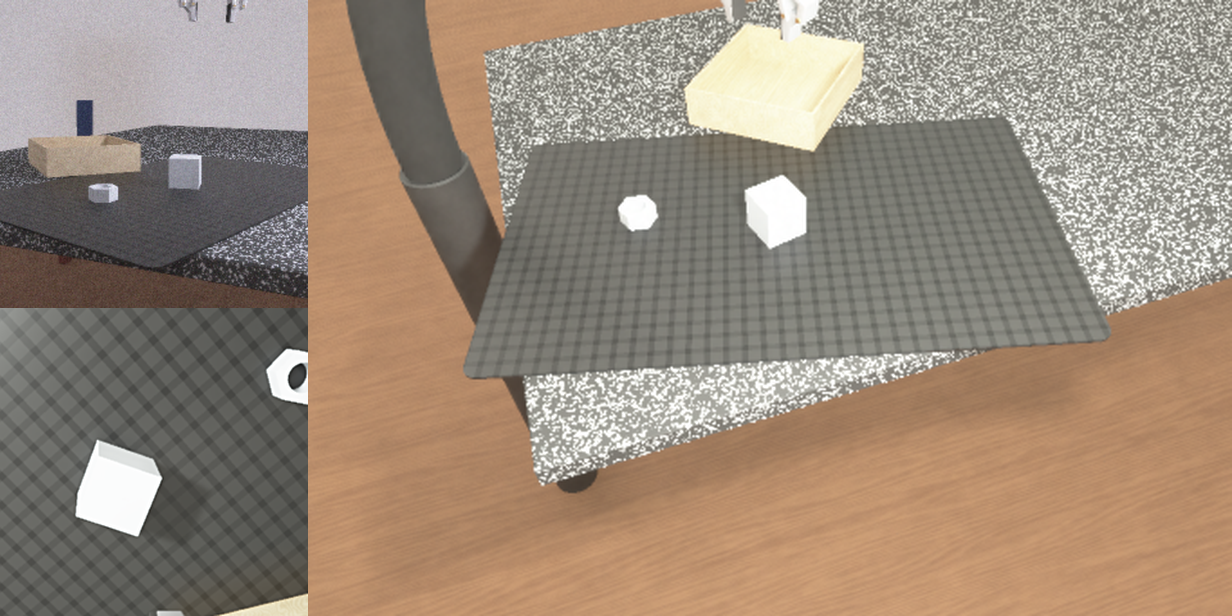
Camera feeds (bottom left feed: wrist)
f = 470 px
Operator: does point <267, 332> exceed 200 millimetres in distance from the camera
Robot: Yes.
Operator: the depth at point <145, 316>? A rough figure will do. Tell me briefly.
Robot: The camera is 379 millimetres from point <145, 316>.
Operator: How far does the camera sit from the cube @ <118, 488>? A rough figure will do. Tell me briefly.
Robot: Approximately 363 millimetres.
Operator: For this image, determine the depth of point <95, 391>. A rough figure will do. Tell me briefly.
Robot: It's 391 millimetres away.
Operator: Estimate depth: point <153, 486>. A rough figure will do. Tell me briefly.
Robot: 367 millimetres.
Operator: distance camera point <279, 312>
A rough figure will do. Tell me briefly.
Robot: The depth is 392 millimetres.
